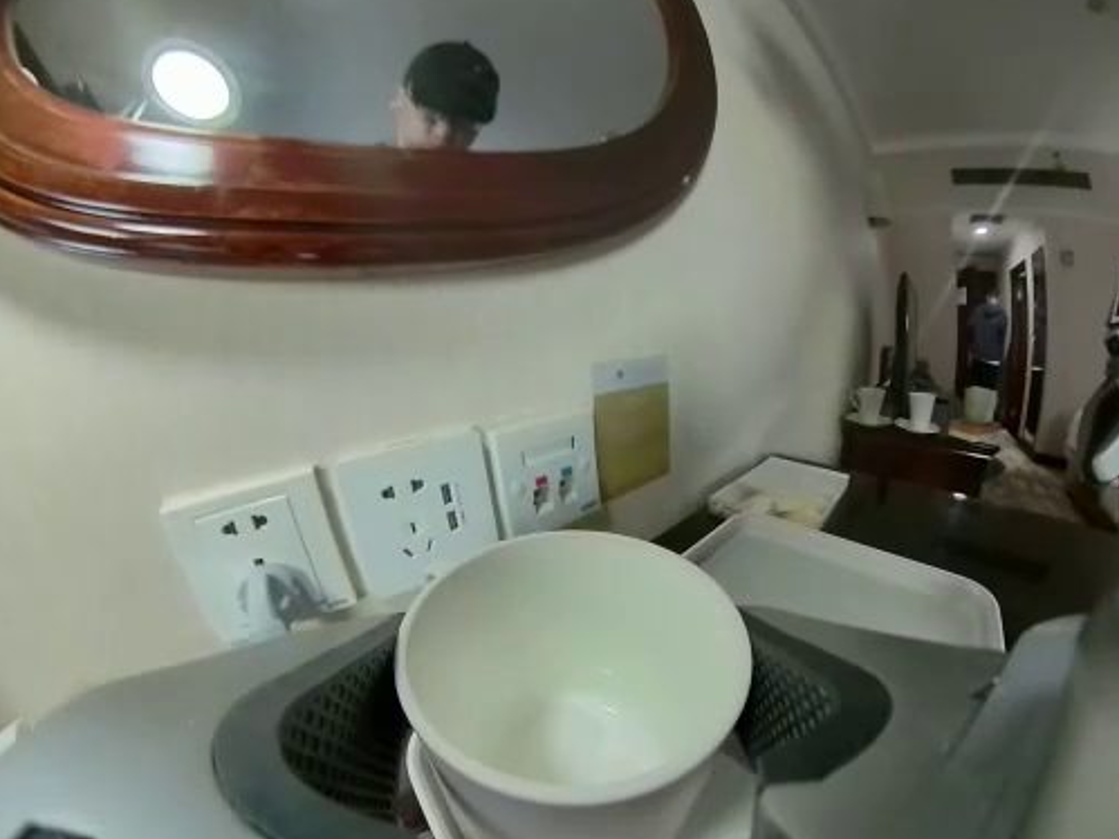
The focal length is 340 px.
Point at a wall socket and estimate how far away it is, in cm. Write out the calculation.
Position in the image: (415, 514)
Edge pixels: (345, 535), (489, 491)
Size in pixels = √((489 − 345)² + (535 − 491)²) = 151 px
Actual size ≈ 9.0 cm
Depth = focal length × actual size ÷ size in pixels = 340 × 9.0 ÷ 151 = 20.3 cm
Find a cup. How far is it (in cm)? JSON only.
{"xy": [575, 683], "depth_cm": 10.6}
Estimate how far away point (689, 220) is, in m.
0.321
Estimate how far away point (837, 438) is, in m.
0.866
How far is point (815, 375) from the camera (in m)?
0.644
